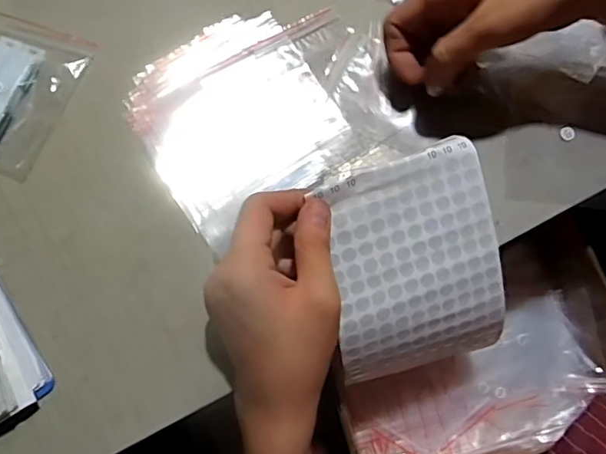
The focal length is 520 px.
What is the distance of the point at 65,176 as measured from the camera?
0.377 m

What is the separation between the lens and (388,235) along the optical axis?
0.342 metres

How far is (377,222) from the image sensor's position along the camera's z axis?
339mm

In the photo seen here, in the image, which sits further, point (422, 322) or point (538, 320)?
point (538, 320)

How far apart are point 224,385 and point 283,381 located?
0.206ft

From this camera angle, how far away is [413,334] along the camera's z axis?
36.0cm

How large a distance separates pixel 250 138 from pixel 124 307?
147mm

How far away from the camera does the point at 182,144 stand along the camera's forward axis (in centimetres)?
37.3

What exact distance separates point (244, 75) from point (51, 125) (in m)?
0.148

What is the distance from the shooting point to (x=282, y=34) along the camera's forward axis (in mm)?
402

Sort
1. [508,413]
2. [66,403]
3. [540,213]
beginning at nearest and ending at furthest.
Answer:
[66,403]
[540,213]
[508,413]

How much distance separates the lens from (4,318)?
0.337 meters

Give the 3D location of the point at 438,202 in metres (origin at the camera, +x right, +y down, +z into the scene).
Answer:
(0.091, -0.016, 0.347)

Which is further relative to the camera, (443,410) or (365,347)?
(443,410)

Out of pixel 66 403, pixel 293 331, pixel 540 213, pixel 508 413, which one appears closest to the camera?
pixel 293 331

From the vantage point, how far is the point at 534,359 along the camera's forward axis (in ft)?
1.534

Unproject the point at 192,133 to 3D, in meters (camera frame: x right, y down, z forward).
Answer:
(-0.080, -0.068, 0.375)

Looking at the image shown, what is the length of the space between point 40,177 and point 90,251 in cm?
6.9

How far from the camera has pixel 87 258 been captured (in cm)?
36.0

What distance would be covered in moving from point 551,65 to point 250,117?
22.7 centimetres

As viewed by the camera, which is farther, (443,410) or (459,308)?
(443,410)

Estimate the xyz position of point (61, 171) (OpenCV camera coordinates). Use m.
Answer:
(-0.177, -0.041, 0.378)

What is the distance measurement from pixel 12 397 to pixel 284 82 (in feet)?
0.914
